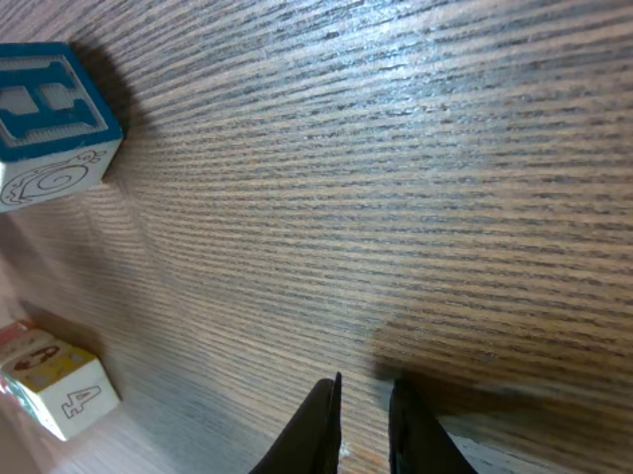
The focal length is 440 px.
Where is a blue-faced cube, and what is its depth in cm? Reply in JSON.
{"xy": [32, 134], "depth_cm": 10.2}
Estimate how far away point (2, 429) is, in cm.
52.7
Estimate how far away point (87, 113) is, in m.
0.112
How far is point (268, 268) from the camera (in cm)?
10.5
